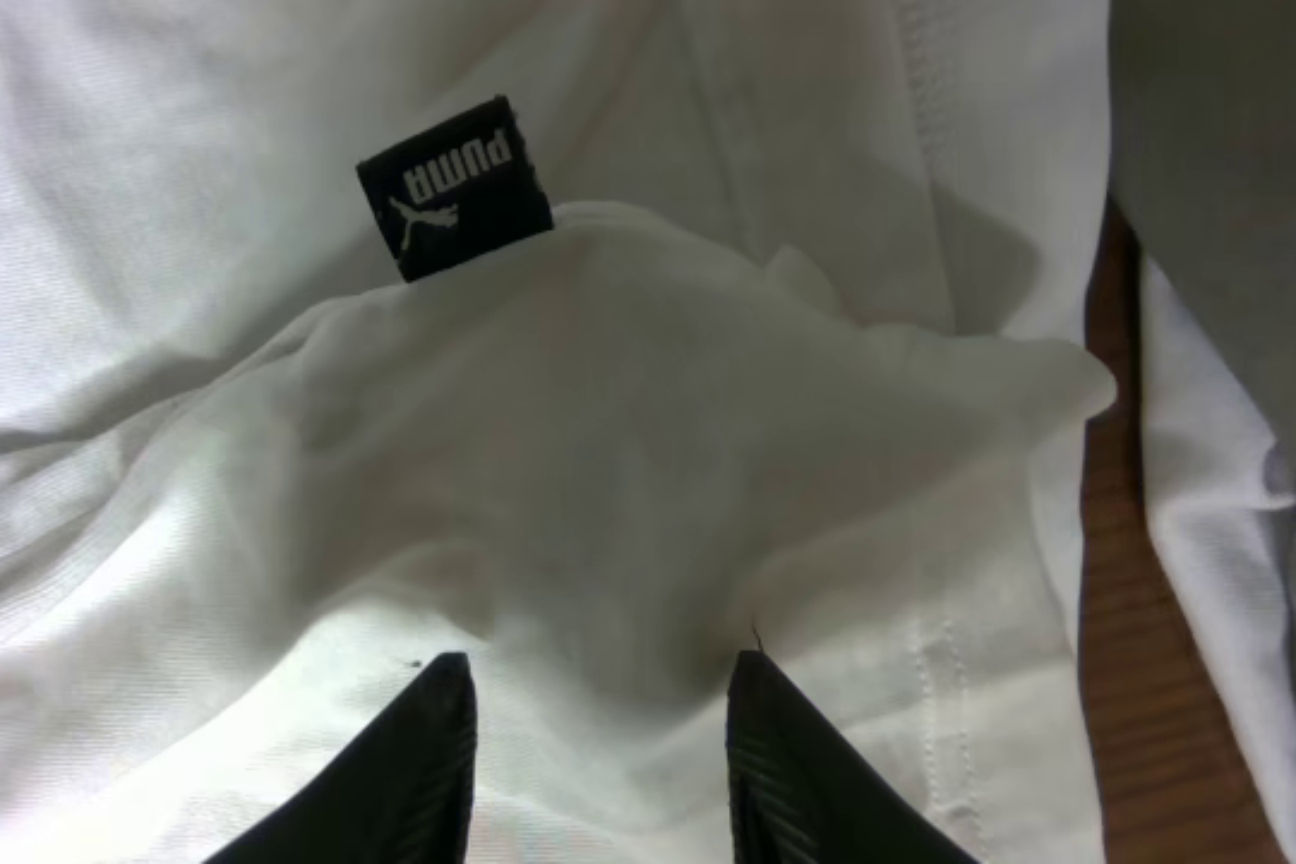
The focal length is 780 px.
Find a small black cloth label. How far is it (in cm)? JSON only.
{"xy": [452, 188], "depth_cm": 9.4}
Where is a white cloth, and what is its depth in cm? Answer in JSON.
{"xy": [1220, 490], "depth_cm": 11.1}
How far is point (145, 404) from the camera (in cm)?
10.9
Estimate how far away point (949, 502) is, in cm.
10.8
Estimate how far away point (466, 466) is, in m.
0.11
